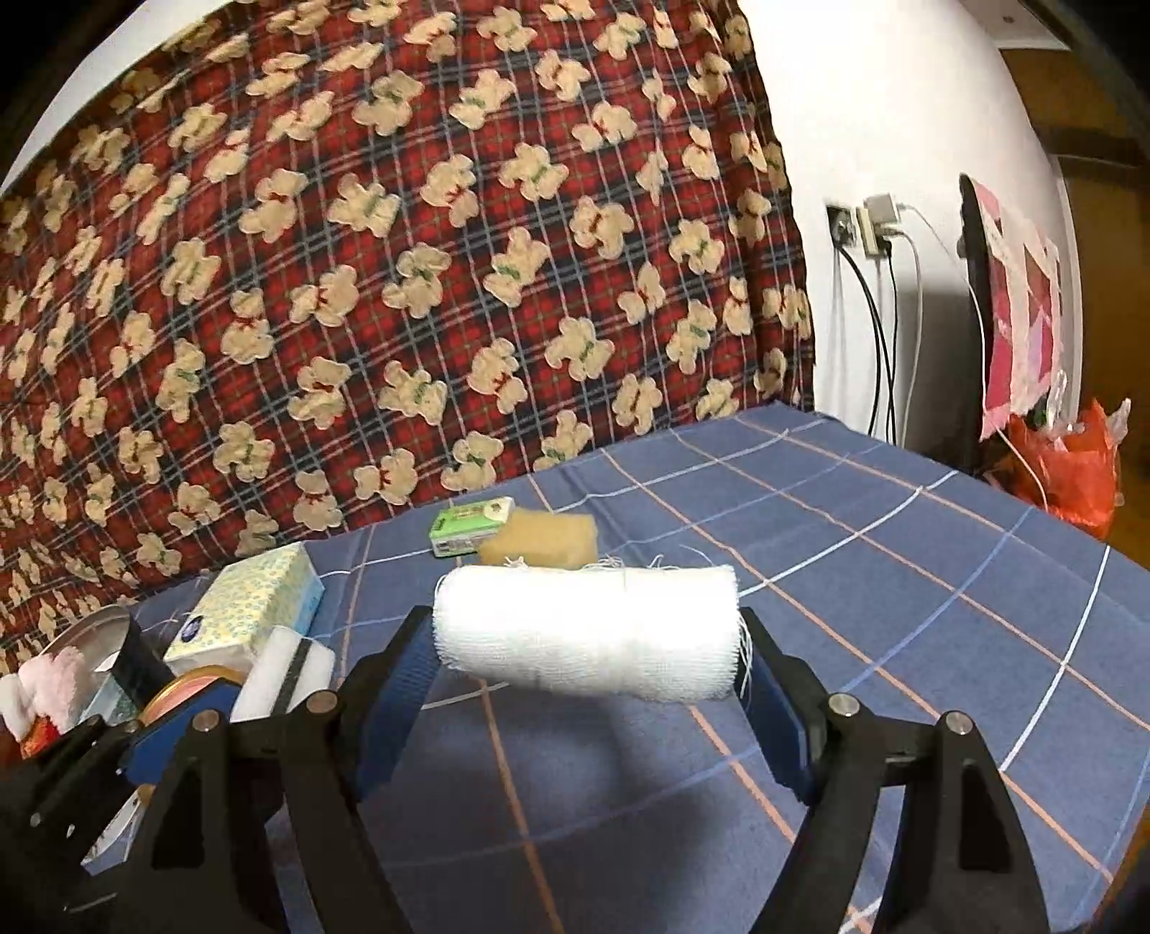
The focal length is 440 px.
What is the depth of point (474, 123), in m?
0.33
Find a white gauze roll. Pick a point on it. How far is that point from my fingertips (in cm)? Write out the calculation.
Where the fingertips would meet: pixel (583, 617), depth ~ 12.9 cm
White gauze roll: pixel (590, 629), depth ~ 10.0 cm
Forward = object depth - fingertip depth = 10.0 - 12.9 = -2.9 cm
Right of the fingertips ~ 0.1 cm
Down from the fingertips ~ -0.5 cm
Total distance = sqrt(forward**2 + right**2 + down**2) = sqrt((-2.9)**2 + 0.1**2 + (-0.5)**2) = 2.9 cm
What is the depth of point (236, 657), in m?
0.20
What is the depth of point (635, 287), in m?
0.46
